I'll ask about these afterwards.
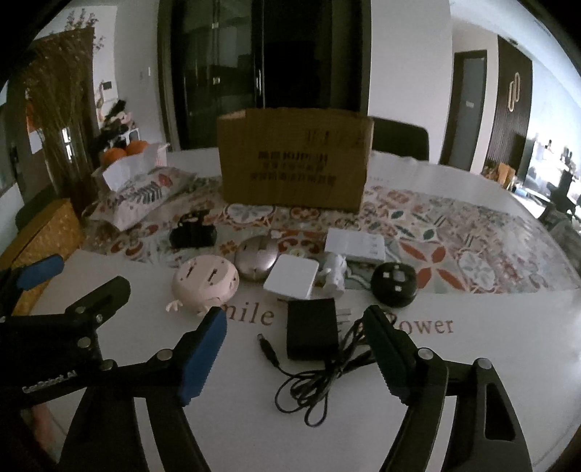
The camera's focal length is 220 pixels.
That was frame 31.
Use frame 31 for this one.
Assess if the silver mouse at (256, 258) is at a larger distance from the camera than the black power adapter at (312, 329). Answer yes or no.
yes

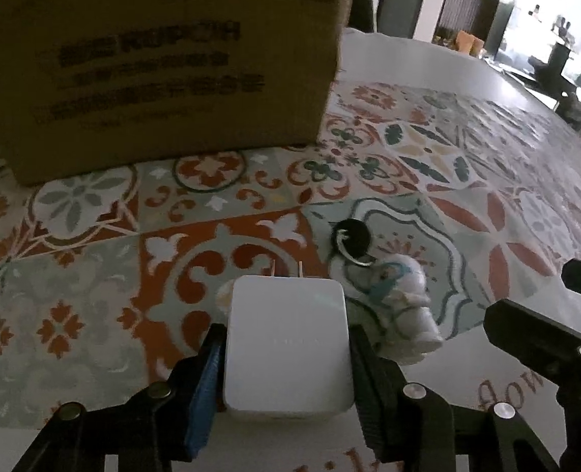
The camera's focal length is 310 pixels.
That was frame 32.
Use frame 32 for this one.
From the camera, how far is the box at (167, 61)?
approx. 14.3 cm

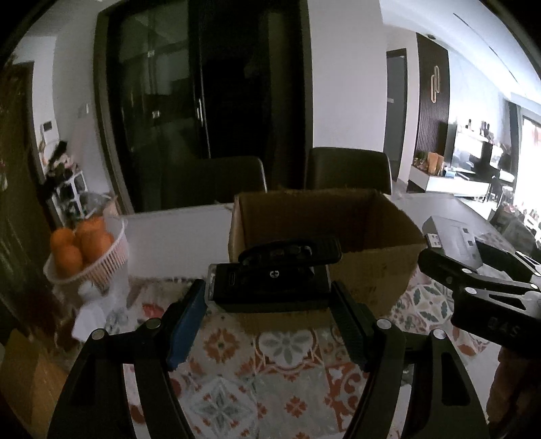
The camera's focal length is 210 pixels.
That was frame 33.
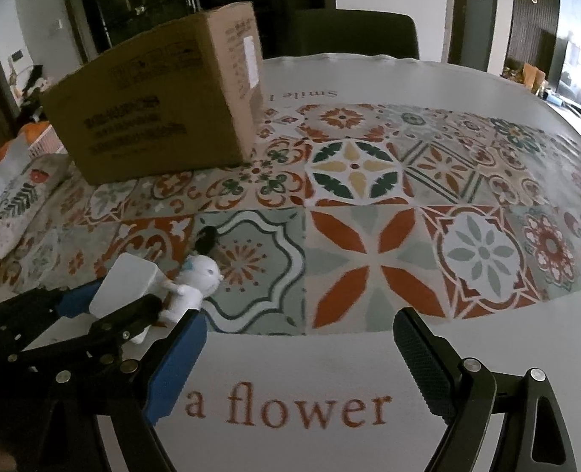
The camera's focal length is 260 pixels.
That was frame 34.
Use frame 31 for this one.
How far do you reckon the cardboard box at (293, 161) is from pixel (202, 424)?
approx. 33.2 cm

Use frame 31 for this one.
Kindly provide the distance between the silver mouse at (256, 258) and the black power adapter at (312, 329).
approx. 9.9 cm

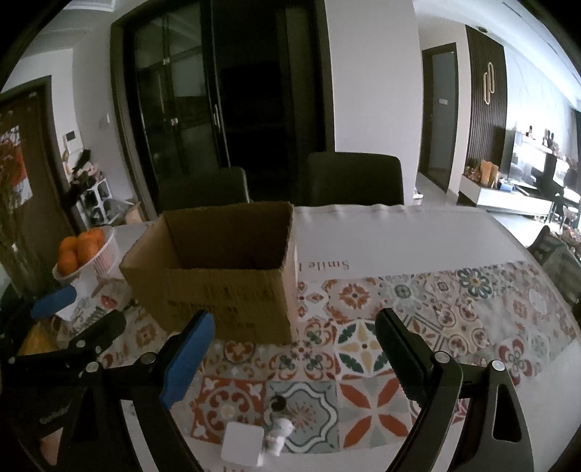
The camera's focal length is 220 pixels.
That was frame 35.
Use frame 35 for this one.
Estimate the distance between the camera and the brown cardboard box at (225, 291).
approx. 23.2 cm

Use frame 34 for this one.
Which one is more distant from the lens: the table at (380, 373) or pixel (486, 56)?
pixel (486, 56)

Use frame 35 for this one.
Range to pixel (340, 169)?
approx. 75.3 cm

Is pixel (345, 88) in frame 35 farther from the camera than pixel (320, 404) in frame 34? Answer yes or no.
yes

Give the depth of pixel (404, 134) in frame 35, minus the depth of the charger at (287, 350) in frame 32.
108.7 cm

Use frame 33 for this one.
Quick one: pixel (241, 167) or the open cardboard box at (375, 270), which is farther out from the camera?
pixel (241, 167)

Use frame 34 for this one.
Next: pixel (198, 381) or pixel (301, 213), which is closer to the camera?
pixel (198, 381)

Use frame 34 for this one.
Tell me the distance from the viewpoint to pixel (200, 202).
approx. 22.2 cm

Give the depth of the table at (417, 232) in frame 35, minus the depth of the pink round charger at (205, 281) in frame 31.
30.2 cm

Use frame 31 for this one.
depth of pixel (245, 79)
approx. 124.3 cm

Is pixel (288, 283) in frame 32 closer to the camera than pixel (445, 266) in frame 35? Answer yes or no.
yes

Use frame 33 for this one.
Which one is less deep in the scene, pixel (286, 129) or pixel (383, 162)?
pixel (383, 162)

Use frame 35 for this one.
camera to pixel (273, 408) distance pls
approx. 22.3 cm

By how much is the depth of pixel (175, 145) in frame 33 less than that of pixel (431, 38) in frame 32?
79.9 cm

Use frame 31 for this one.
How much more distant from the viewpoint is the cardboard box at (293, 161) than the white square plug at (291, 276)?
approx. 9.0 cm

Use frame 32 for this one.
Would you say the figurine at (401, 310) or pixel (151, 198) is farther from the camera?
pixel (151, 198)

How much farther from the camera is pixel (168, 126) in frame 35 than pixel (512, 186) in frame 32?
102.8 cm

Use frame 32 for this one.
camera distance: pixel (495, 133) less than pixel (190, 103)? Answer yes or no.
no

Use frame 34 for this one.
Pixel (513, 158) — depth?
approx. 22.4 cm

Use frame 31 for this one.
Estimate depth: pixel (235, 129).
approx. 28.8 cm

